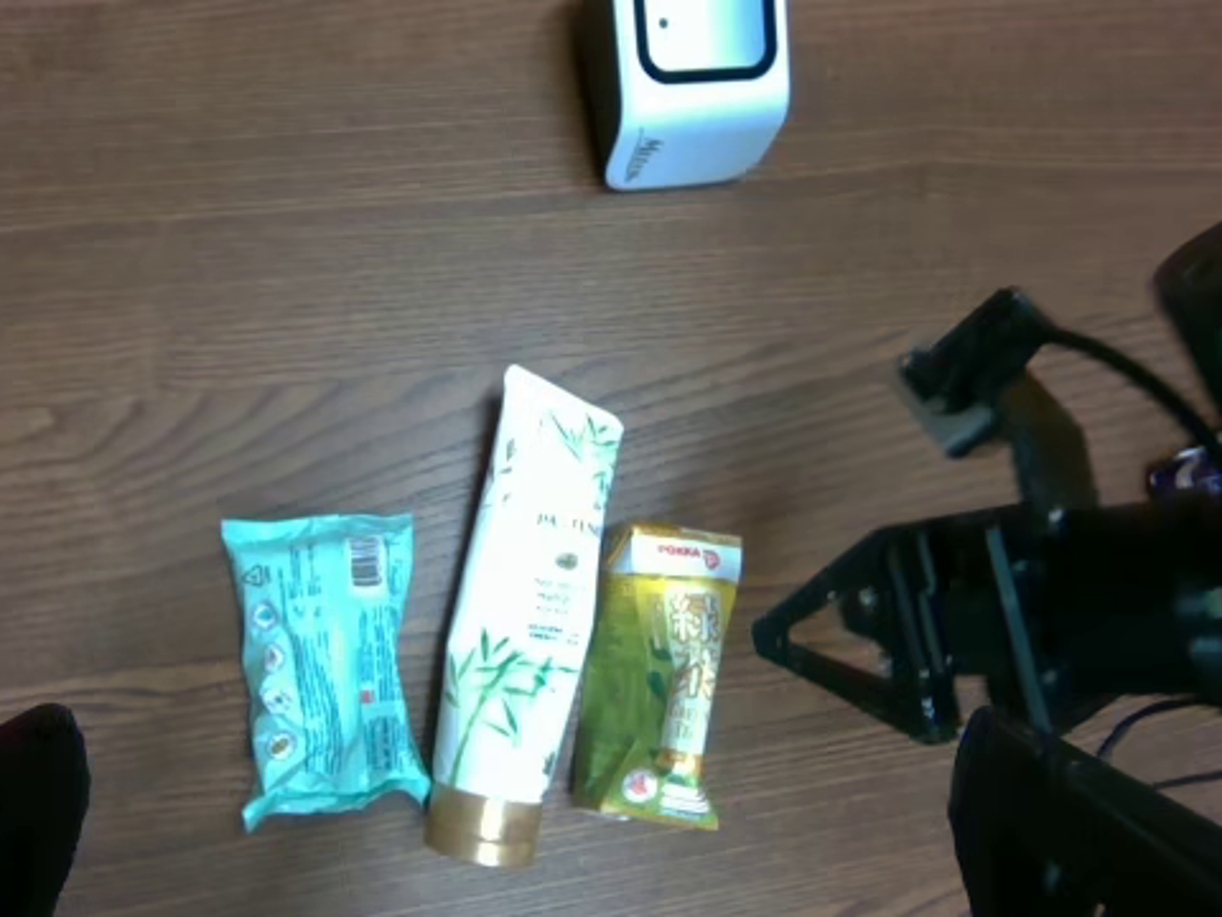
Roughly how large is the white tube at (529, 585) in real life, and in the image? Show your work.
Real size: about 20.8 cm
Edge pixels: (471, 858), (571, 395)
Size in pixels = sqrt((571 - 471)^2 + (858 - 395)^2) = 474 px
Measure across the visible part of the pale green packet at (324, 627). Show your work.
Real size: about 12.6 cm
Edge pixels: (316, 519), (338, 811)
Size in pixels = sqrt((338 - 316)^2 + (811 - 519)^2) = 293 px
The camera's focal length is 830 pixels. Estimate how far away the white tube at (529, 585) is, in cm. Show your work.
Depth = focal length * real size / size in pixels = 830 * 20.8 / 474 = 36.4 cm
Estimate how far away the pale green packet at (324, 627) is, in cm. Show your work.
Depth = focal length * real size / size in pixels = 830 * 12.6 / 293 = 35.7 cm
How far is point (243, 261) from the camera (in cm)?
40.8
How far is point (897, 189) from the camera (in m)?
0.48
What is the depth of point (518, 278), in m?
0.43
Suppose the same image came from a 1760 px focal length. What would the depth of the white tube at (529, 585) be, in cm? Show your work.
Depth = focal length * real size / size in pixels = 1760 * 20.8 / 474 = 77.2 cm
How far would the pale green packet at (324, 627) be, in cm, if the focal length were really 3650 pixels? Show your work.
Depth = focal length * real size / size in pixels = 3650 * 12.6 / 293 = 157.0 cm
